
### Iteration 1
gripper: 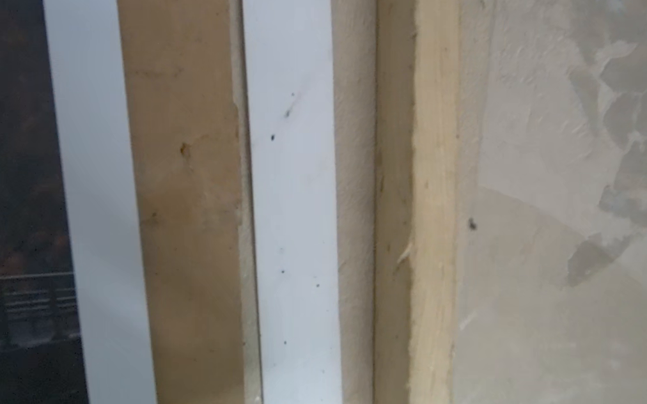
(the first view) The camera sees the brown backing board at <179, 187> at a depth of 111 millimetres.
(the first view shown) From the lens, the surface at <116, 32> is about 107 millimetres away.

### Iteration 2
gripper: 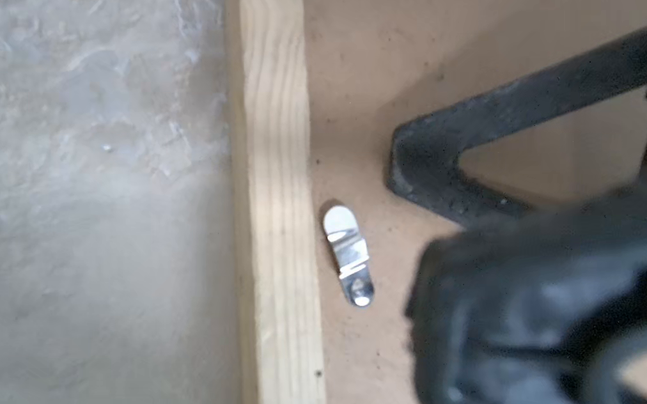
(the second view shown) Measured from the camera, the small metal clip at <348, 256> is 108 millimetres away.
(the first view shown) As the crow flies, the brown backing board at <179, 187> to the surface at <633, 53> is 169 millimetres.
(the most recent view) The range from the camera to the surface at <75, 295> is 91 millimetres.
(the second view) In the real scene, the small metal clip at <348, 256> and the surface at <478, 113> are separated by 44 millimetres, point to point.
